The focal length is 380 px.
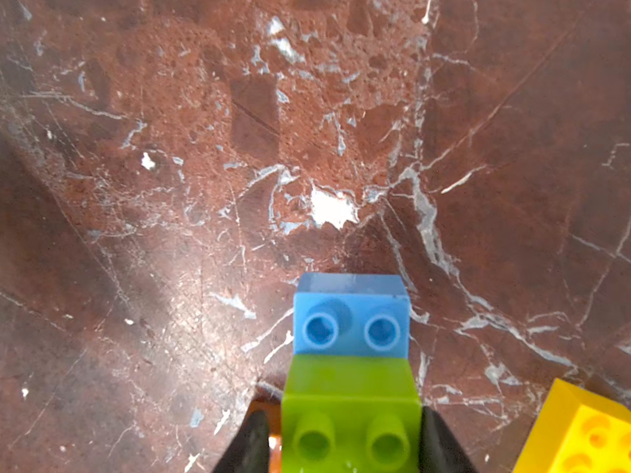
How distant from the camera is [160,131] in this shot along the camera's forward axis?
15.8 centimetres

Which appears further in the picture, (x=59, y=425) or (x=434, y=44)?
(x=59, y=425)

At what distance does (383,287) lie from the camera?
0.356ft

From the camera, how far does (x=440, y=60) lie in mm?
143

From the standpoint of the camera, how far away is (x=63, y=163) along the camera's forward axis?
164 mm

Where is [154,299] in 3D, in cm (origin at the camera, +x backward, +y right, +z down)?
(-17.1, -6.9, 2.4)

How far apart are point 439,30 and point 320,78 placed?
5.0 cm

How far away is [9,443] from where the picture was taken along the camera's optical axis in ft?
0.624

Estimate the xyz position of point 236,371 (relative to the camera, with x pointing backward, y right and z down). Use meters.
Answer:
(-0.174, -0.034, 0.055)

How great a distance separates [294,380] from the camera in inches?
3.71

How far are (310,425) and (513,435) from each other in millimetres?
129

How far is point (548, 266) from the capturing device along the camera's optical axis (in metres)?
0.153

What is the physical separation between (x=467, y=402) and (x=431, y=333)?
0.112 feet

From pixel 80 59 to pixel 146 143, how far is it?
0.131ft

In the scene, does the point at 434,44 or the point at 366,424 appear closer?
the point at 366,424

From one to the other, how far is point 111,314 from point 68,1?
4.74 inches

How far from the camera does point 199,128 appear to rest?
15.6cm

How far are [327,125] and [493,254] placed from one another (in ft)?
0.278

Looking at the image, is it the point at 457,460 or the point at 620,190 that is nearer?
the point at 457,460

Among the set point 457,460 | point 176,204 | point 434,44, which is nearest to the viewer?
point 457,460

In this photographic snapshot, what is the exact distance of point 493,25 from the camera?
5.46 inches

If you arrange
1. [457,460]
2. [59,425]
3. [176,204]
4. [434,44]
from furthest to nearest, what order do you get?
1. [59,425]
2. [176,204]
3. [434,44]
4. [457,460]

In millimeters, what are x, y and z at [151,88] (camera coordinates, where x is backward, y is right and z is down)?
(-155, -66, -56)
